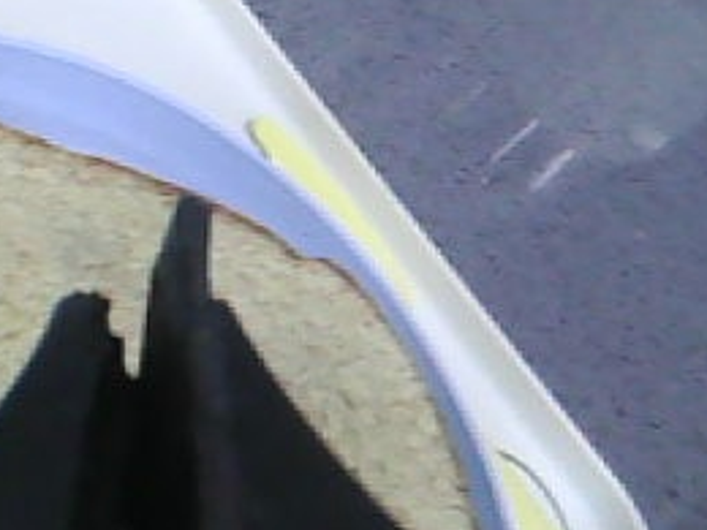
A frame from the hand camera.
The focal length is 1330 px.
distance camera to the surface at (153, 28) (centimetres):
42.2
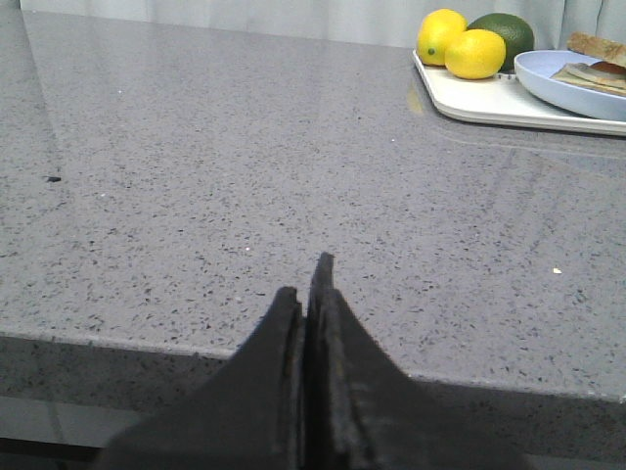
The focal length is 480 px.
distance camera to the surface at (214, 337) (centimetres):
19.3
